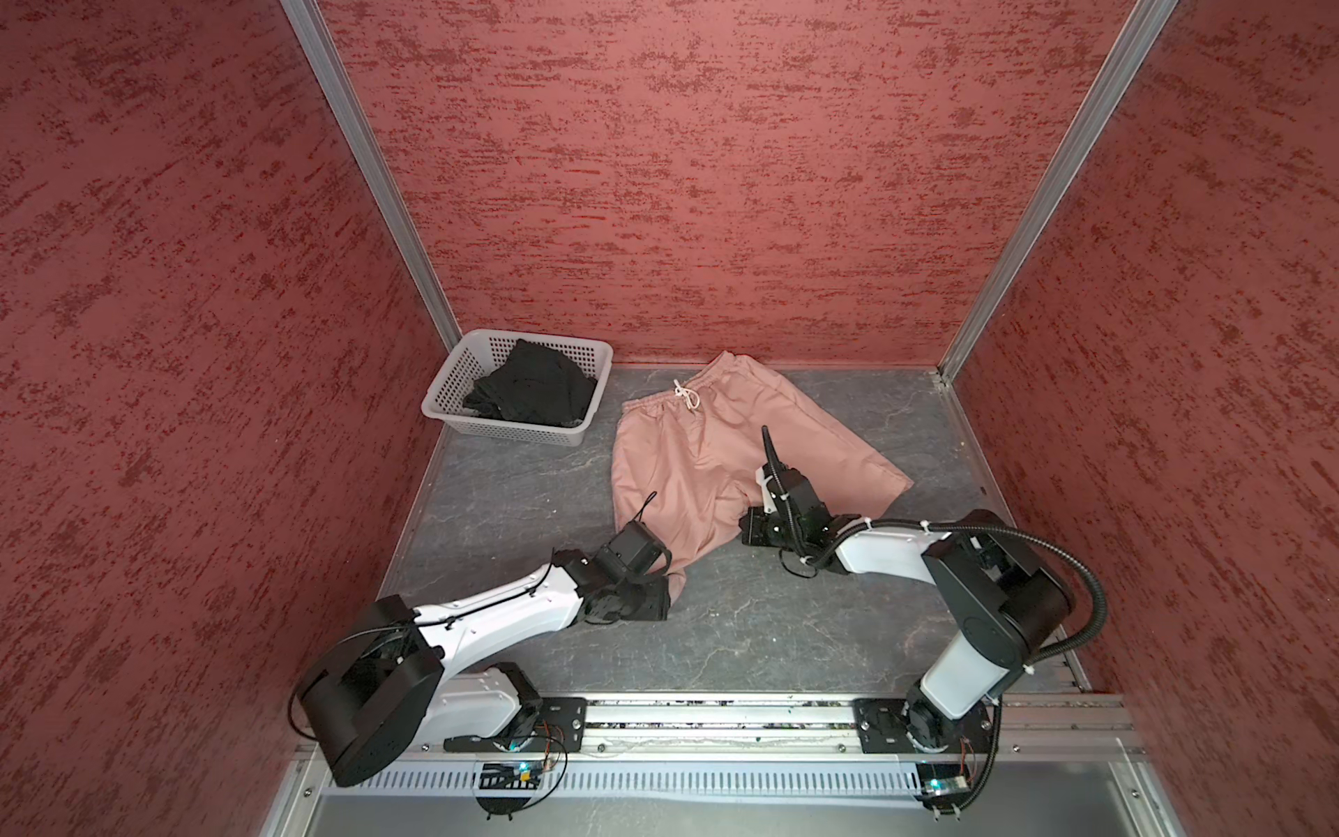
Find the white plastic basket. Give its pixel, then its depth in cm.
(473, 354), 116.0 cm
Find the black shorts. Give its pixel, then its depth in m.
(520, 388), 1.080 m
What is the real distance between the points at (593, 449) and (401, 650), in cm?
63.3
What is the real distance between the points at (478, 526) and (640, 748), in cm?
48.5
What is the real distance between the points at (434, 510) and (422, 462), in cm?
15.3
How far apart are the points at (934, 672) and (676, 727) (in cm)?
38.4
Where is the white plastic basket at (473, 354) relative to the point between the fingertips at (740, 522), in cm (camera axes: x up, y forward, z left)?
34.1, 20.6, 59.3
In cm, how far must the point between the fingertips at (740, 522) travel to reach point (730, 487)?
7.0
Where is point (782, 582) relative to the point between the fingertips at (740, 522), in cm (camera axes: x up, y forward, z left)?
-9.7, -5.1, -6.9
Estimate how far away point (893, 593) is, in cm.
89.2
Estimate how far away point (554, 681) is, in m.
0.794
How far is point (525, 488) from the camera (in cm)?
101.7
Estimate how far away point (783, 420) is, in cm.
112.0
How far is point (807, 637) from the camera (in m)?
0.839
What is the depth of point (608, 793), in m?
0.706
